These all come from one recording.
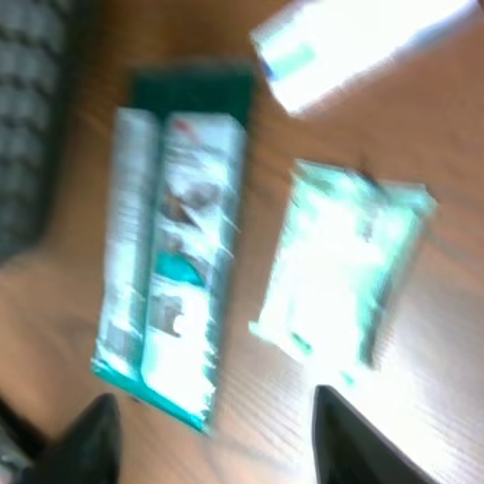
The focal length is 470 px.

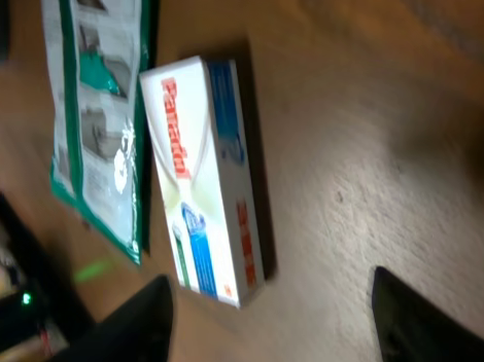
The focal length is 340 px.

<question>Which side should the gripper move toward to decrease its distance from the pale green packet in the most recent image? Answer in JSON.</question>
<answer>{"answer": "left"}</answer>
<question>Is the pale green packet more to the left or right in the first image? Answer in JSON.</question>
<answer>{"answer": "right"}</answer>
